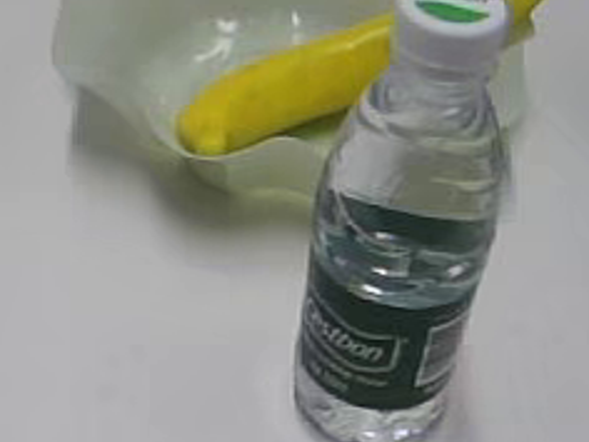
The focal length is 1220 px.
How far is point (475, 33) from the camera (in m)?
0.331
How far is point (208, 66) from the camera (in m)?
0.599
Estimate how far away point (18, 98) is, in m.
0.564
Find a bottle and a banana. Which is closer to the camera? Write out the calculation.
Bottle: at (418, 171), depth ≈ 35.7 cm
Banana: at (318, 78), depth ≈ 54.5 cm
Compare the depths: 35.7 < 54.5
Answer: bottle
